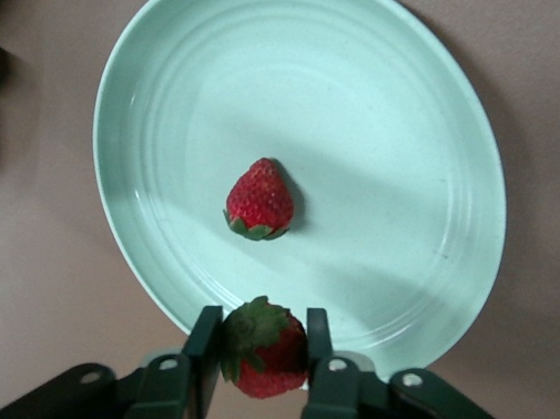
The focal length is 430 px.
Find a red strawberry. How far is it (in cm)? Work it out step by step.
Location: (263, 338)
Opposite edges: (263, 296), (263, 397)
Size in the image = 397 − 296 = 101 px
Actual size ≈ 3.4 cm
Depth = focal length × actual size ÷ size in the image = 430 × 3.4 ÷ 101 = 14.5 cm
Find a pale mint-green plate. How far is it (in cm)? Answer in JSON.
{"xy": [281, 59], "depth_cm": 18.8}
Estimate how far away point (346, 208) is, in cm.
19.9
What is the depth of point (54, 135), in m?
0.276
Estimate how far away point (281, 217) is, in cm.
19.3
